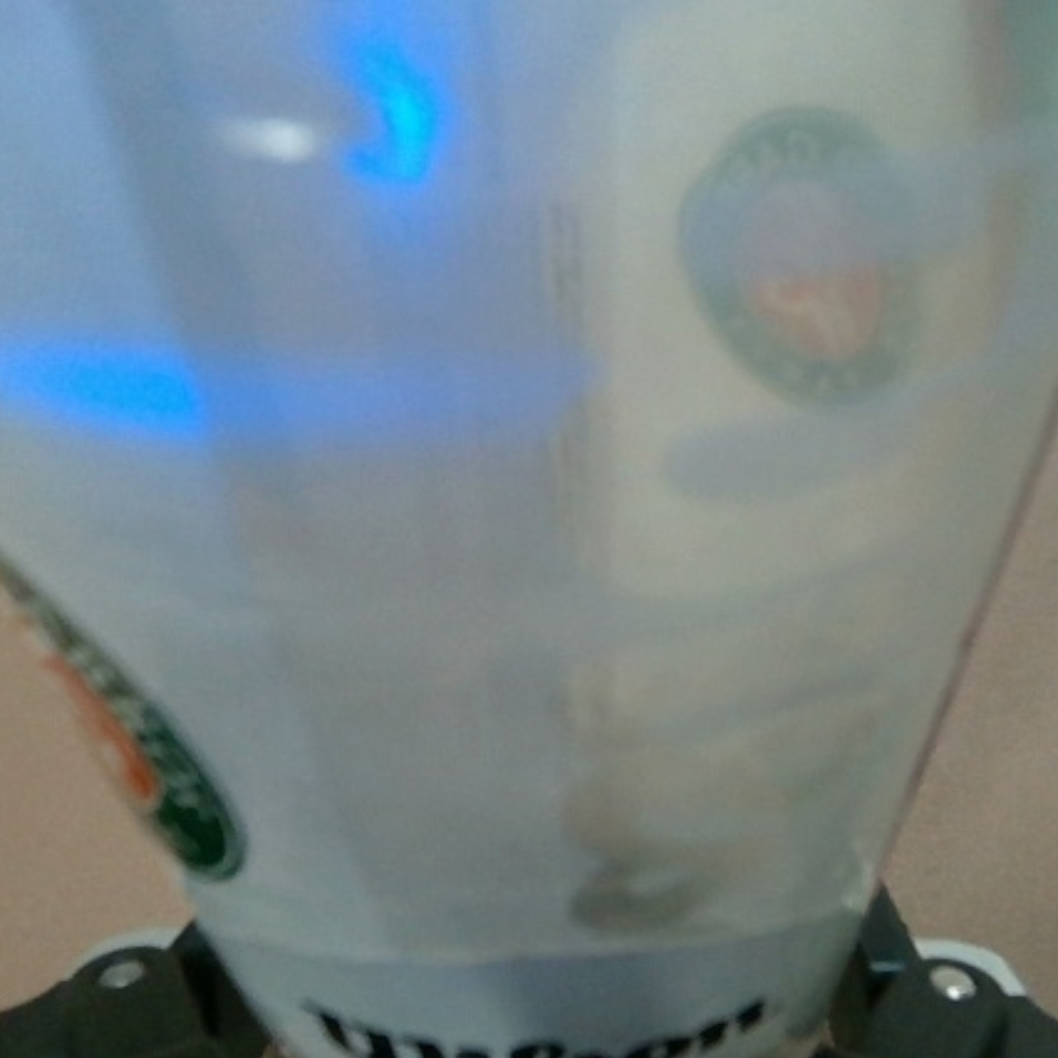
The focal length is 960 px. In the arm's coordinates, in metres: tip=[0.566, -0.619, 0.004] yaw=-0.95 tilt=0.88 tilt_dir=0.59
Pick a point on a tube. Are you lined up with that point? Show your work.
Tube: at (571, 1051)
Going straight down, the gripper lands at: (566, 903)
Offset right in the image ~ 0.004 m
Offset up in the image ~ -0.042 m
Image right, in the arm's axes = (cos(yaw), sin(yaw)) = (cos(-0.95), sin(-0.95)) = (0.582, -0.813)
Image up, in the arm's axes = (-sin(yaw), cos(yaw)) = (0.813, 0.582)
Move = offset right * image right + offset up * image up = 0.004 * (0.582, -0.813) + (-0.042) * (0.813, 0.582) = (-0.032, -0.028) m
Goal = tip + move = (0.566, -0.619) + (-0.032, -0.028) = (0.534, -0.647) m
Length of the move = sqrt((-0.032)**2 + (-0.028)**2) = 0.043 m
Lined up (within 0.02 m)? 0.043 >= 0.02, so no
